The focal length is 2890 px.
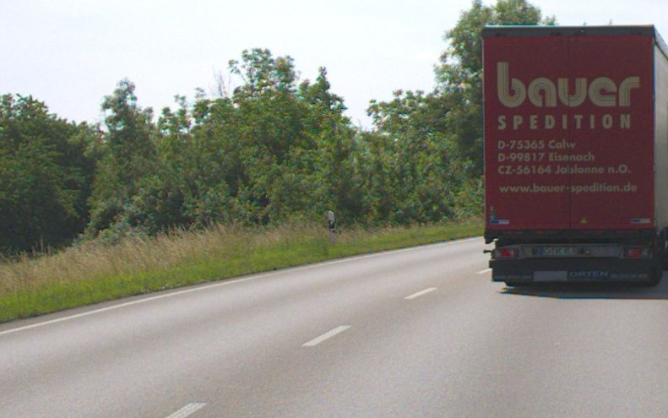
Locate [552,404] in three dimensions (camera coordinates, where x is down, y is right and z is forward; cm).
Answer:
(138, 154, 2039)

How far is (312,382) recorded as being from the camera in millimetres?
23030

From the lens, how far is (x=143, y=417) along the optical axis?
760 inches

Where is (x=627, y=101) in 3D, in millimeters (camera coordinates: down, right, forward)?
(-1542, 4251, 41781)

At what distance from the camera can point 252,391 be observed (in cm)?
2191

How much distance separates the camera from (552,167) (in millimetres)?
41953

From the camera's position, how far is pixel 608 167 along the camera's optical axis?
41855 mm

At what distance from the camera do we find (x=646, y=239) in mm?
41991

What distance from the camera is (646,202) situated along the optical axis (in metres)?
41.8

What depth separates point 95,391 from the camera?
22010 millimetres

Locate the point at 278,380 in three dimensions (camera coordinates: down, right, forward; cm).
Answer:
(137, -44, 2322)

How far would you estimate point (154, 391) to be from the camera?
22016 mm
